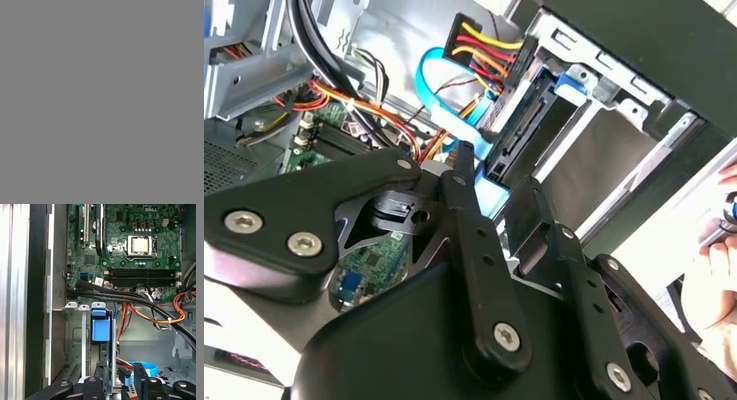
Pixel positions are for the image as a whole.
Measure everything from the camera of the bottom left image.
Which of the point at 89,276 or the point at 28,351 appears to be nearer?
the point at 28,351

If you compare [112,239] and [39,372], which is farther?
[112,239]

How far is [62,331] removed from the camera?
13.02 inches

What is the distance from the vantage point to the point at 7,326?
37.0 centimetres

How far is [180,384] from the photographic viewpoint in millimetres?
100

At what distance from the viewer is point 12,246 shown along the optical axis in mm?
379

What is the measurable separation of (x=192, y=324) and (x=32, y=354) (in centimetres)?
26.8

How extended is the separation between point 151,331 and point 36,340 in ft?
0.81

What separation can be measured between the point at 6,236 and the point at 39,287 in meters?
0.27

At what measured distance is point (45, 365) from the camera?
0.627 feet

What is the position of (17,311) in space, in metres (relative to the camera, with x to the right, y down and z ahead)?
(-0.177, 0.020, 0.370)

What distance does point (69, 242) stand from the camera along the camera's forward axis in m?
0.35

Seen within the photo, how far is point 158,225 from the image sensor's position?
1.131ft

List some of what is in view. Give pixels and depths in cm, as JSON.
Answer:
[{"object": "disk", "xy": [101, 330], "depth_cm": 20.0}]

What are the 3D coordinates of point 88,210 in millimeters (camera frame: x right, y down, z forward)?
(-20, -193, 343)

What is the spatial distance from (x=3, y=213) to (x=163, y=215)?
1.185 ft

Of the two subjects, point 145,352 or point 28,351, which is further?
point 145,352

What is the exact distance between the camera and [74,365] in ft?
1.06
